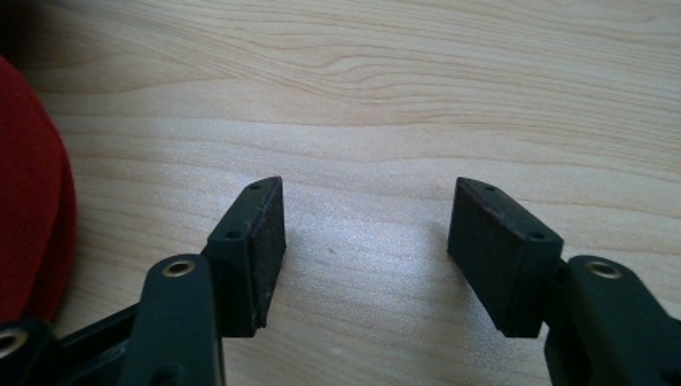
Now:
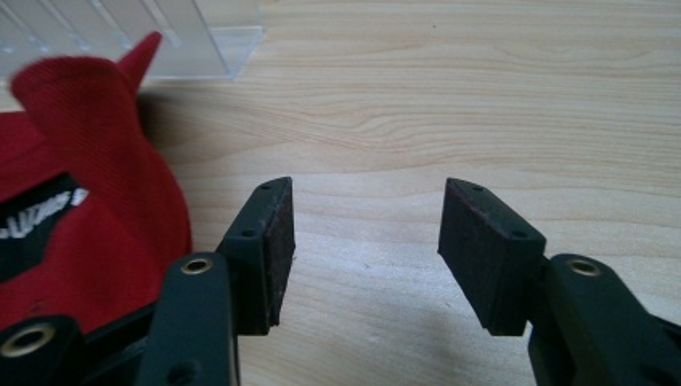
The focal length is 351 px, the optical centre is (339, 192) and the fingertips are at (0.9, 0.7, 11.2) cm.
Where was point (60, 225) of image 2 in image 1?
out of view
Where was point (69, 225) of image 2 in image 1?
out of view
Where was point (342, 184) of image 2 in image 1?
[302, 139]
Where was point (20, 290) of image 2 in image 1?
out of view
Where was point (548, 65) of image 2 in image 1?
[551, 18]
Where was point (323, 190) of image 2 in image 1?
[276, 146]
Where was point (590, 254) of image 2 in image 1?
[599, 248]
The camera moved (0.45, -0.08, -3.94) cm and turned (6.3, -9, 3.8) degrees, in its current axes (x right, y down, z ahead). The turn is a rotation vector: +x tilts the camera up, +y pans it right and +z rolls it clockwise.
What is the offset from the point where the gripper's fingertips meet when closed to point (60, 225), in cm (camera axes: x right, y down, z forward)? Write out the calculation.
Same point in image 1: out of view, so can't triangulate
Depth by eye ~ 17.0 cm
Right of the camera ~ -13.7 cm
Down from the camera ~ 1.6 cm
Offset = (right, down, depth) - fingertips = (-13.7, 1.6, 17.0) - (0.9, 0.7, 11.2) = (-14.6, 0.9, 5.8) cm
Is that point where the fingertips would close? no
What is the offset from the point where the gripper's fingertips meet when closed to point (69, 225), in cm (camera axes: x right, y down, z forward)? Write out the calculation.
Same point in image 1: out of view, so can't triangulate
Depth by eye ~ 16.7 cm
Right of the camera ~ -13.0 cm
Down from the camera ~ 1.6 cm
Offset = (right, down, depth) - fingertips = (-13.0, 1.6, 16.7) - (0.9, 0.7, 11.2) = (-13.9, 0.9, 5.5) cm
Is that point where the fingertips would close? no
